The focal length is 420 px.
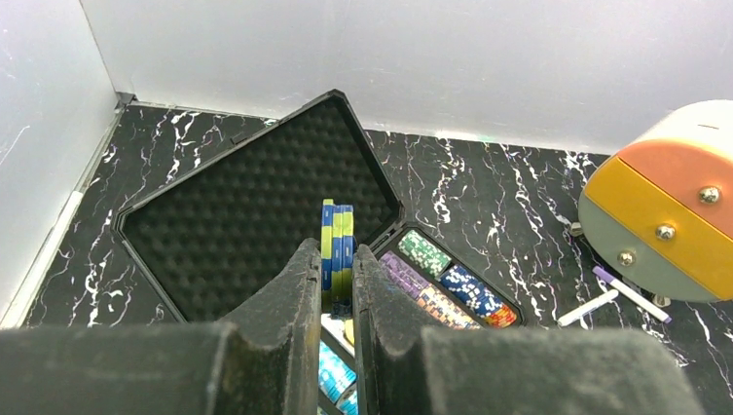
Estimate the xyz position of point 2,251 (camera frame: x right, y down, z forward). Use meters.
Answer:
(-0.454, 0.055, 0.495)

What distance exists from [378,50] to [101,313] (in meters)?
0.560

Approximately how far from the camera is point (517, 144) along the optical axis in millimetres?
844

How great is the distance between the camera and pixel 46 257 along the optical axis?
541 millimetres

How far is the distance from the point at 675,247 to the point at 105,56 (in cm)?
92.0

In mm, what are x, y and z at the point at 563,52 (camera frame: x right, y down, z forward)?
(324, -257, 705)

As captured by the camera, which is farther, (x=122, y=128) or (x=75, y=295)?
(x=122, y=128)

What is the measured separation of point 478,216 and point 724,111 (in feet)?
1.159

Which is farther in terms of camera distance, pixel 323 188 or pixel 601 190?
pixel 601 190

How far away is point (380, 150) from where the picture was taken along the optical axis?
2.522 feet

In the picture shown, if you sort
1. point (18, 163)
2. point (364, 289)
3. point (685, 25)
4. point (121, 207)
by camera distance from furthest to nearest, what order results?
1. point (685, 25)
2. point (121, 207)
3. point (18, 163)
4. point (364, 289)

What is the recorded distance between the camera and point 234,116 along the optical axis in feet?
2.485

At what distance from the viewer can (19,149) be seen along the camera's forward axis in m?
0.509

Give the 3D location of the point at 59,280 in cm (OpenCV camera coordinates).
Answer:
(-40.2, 9.5, 52.7)

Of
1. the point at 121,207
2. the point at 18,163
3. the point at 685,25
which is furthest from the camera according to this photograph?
the point at 685,25

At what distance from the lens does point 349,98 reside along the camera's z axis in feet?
2.515

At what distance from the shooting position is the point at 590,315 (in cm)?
63.9

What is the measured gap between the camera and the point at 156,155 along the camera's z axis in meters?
0.673

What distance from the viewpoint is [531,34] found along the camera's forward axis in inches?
26.80

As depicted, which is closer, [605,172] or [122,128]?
[605,172]

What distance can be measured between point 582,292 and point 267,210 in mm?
495

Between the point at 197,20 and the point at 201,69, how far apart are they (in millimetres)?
89

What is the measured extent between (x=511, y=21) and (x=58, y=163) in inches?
28.29
